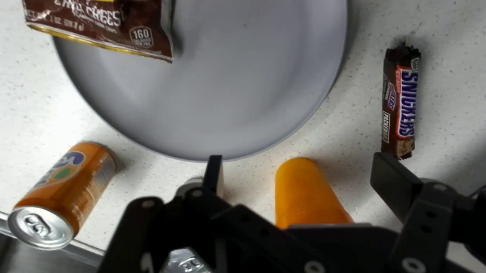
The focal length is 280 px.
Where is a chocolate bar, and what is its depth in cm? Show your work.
Location: (402, 56)
Opposite edges: (382, 99), (415, 102)
Apparent size = √((415 - 382)² + (102 - 99)²) = 33 px
True size ≈ 3.2 cm
Distance = focal length × true size / apparent size = 280 × 3.2 / 33 = 27.2 cm
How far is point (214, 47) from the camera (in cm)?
26.7
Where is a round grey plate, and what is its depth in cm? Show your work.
Location: (221, 102)
Opposite edges: (72, 80), (333, 80)
Apparent size = 333 - 72 = 261 px
True size ≈ 25.5 cm
Distance = focal length × true size / apparent size = 280 × 25.5 / 261 = 27.4 cm
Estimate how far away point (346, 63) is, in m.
0.280
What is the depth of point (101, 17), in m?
0.222
